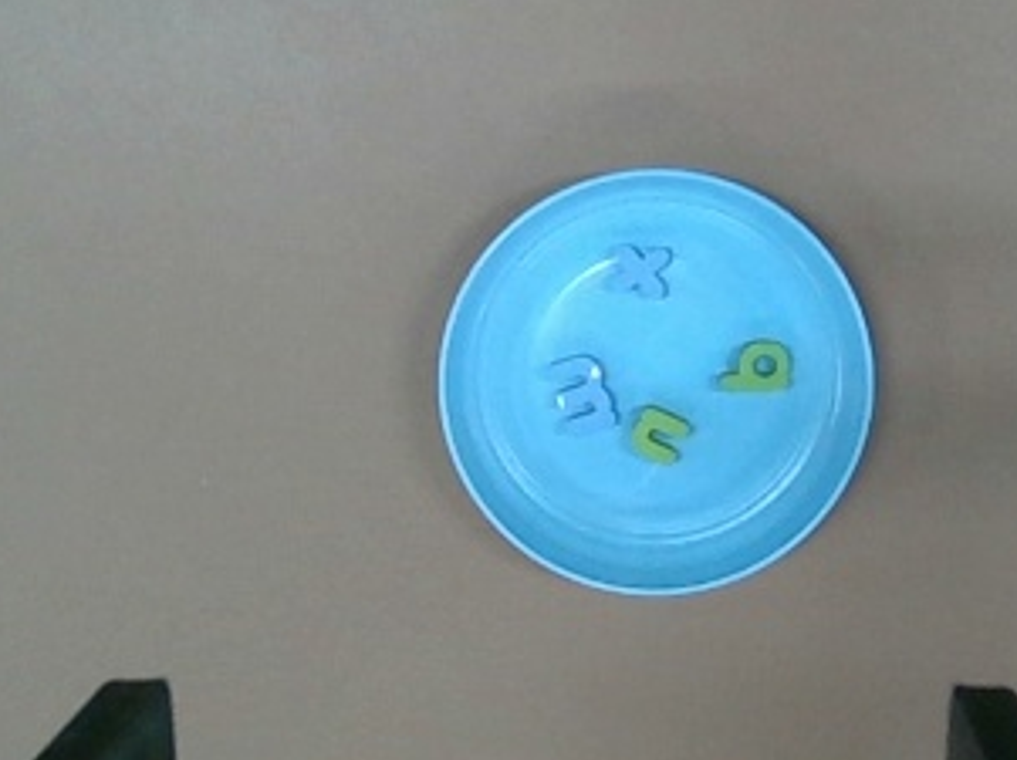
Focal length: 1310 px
> will need to grip the blue plate, how wide is it
[millimetres] Tell me briefly.
The width across the blue plate works out to 200mm.
